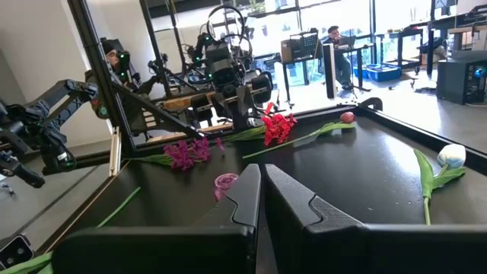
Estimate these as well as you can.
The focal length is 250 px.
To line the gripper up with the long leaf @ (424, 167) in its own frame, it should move 0.280 m right and 0.128 m down.
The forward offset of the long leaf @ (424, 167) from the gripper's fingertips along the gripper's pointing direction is 0.254 m.
